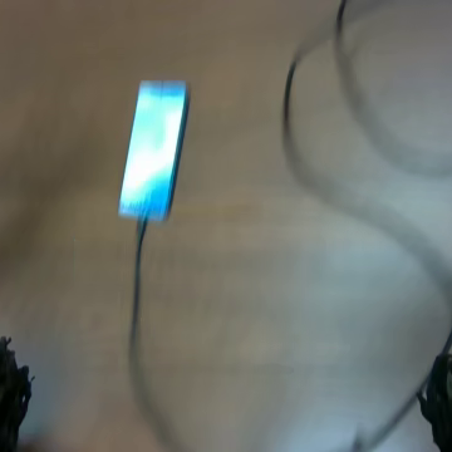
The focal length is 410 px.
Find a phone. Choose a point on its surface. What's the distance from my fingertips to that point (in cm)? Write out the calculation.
Where the fingertips would meet: pixel (231, 373), depth ≈ 9.5 cm
Phone: pixel (162, 106), depth ≈ 51.8 cm
Forward = object depth − fingertip depth = 51.8 − 9.5 = 42.3 cm
Right of the fingertips ≈ -8.8 cm
Down from the fingertips ≈ -18.5 cm
Total distance = √(forward² + right² + down²) = √(42.3² + (-8.8)² + (-18.5)²) = 47.0 cm
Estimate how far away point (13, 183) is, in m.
0.620
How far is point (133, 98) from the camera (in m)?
0.545
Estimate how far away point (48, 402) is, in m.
0.552
